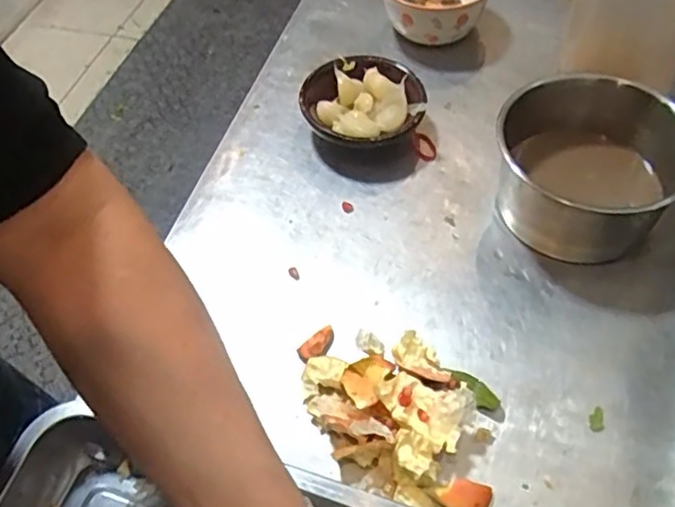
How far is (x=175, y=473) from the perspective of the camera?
29.8 centimetres

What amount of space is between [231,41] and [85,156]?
1.918 metres

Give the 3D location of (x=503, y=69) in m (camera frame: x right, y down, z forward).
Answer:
(0.183, -0.202, 0.698)

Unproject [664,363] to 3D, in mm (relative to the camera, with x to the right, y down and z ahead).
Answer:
(249, 84, 482)

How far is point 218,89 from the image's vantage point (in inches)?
77.03

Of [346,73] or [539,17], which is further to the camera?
[539,17]

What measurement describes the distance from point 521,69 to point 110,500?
569 millimetres

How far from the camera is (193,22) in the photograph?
6.939 ft

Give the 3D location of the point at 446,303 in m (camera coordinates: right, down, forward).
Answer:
(0.089, 0.041, 0.521)

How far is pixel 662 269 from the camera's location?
1.754 feet

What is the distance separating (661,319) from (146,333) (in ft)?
1.317

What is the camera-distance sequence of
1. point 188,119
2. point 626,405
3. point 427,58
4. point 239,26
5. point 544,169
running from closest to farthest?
point 626,405
point 544,169
point 427,58
point 188,119
point 239,26

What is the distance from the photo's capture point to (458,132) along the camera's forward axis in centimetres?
64.8

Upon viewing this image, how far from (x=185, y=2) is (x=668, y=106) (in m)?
1.969

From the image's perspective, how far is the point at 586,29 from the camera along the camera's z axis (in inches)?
27.32

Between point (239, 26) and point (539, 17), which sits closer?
point (539, 17)

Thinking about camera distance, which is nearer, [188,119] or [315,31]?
[315,31]

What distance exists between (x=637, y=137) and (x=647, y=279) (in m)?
0.128

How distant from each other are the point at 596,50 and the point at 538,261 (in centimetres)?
30.5

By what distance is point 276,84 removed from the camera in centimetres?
69.6

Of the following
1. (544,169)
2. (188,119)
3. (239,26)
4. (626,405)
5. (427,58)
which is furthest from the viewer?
(239,26)

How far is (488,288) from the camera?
0.528 meters

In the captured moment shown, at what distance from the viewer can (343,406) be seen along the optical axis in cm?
45.0
